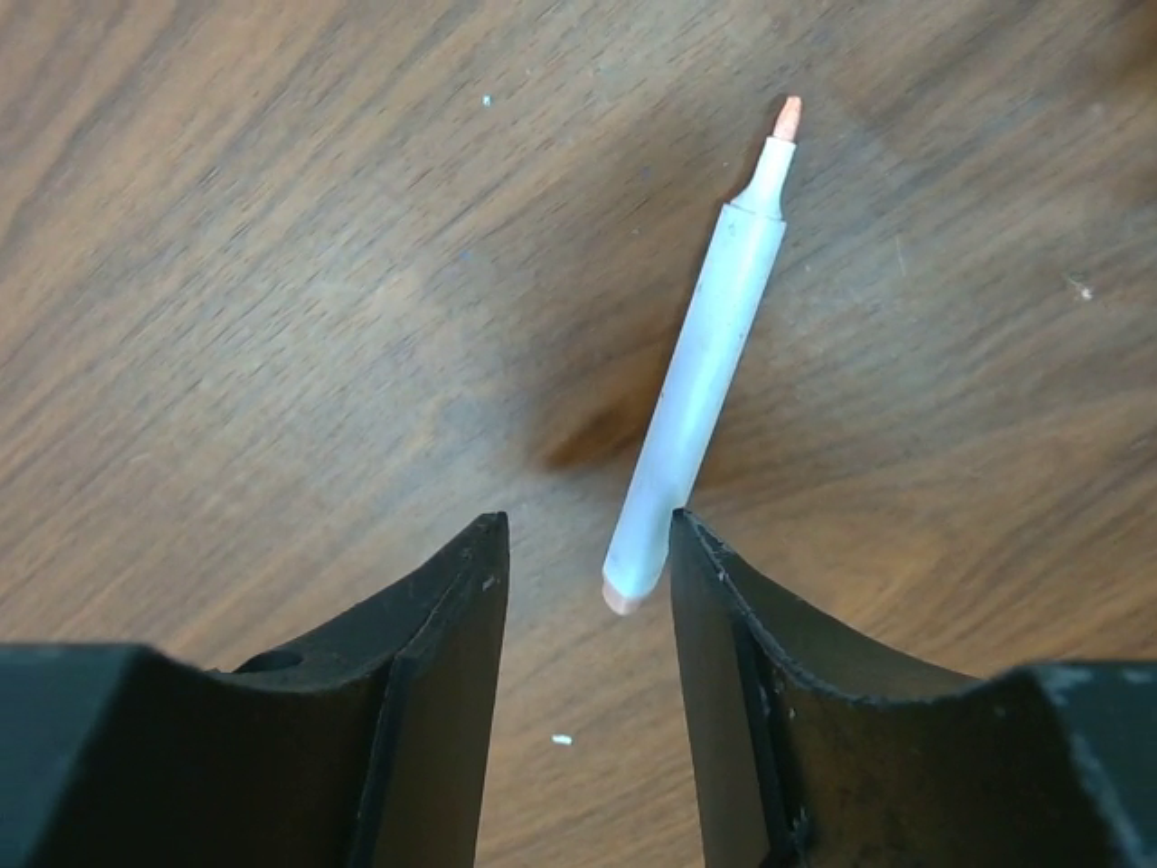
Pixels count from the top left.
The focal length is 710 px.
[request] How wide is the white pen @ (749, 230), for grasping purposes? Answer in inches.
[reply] 0.5
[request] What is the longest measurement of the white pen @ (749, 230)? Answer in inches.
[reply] 4.5
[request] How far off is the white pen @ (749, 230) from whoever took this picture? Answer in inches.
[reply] 5.3
